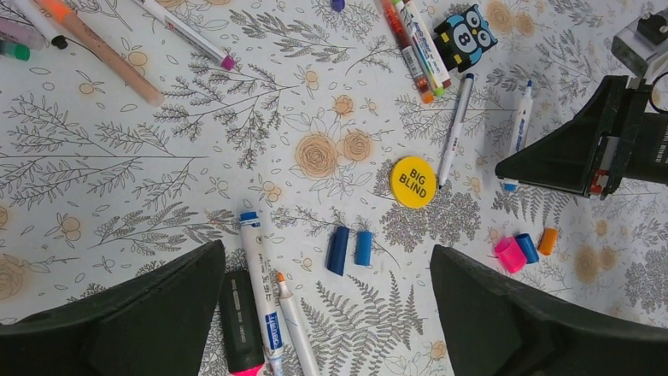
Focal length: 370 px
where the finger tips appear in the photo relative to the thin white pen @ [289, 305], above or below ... above
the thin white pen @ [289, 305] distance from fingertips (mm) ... 161
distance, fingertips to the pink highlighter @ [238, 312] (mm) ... 155
